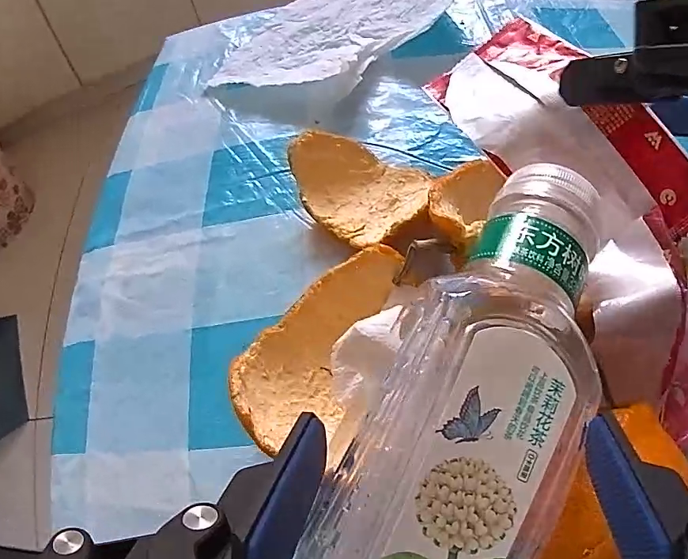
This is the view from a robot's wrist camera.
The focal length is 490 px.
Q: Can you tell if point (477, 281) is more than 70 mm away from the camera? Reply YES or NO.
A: YES
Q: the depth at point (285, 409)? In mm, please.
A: 157
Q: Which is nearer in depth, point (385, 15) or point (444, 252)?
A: point (444, 252)
